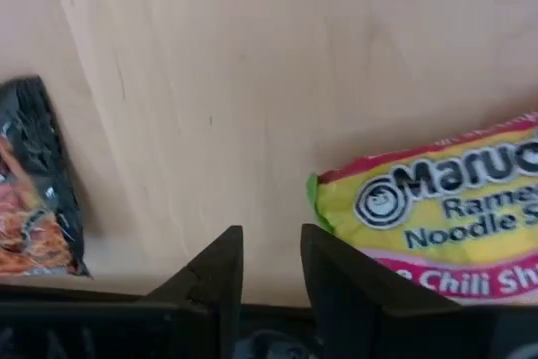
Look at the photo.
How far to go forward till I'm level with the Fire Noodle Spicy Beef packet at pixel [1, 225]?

7.6 centimeters.

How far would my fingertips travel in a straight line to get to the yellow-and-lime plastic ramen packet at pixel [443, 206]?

7.2 centimeters.

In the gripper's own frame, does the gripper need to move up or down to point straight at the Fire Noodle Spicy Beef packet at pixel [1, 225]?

Down.

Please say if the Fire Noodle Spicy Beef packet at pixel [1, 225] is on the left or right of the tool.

Left.

